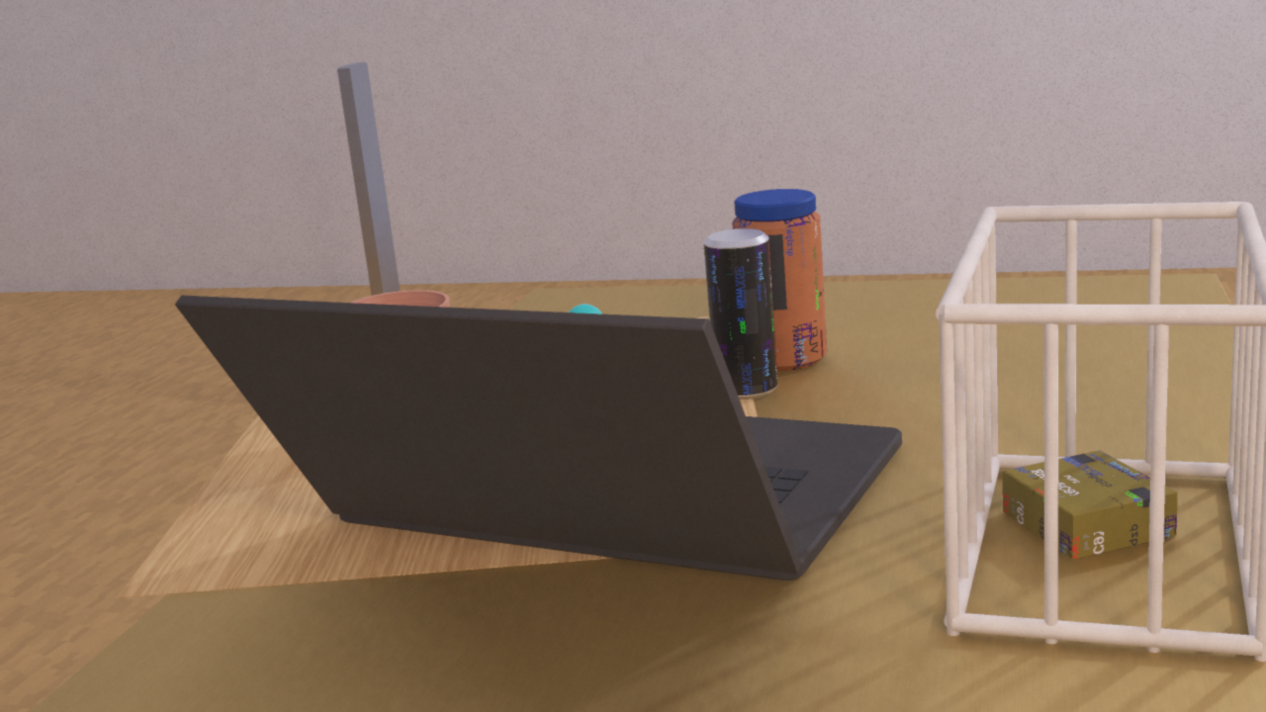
Is the jar at (791, 270) nearer the camera than the laptop at (541, 430), or is it the reverse?
Answer: the laptop
Is the box at (1088, 503) nearer the camera than the can at (743, 308), or is it the reverse?
Answer: the box
Is pixel (183, 258) nearer the camera than pixel (1160, 440), or is it the reverse?
Answer: pixel (1160, 440)
Is pixel (570, 204) nearer the camera than pixel (816, 332), or is it the reverse?
Answer: pixel (816, 332)
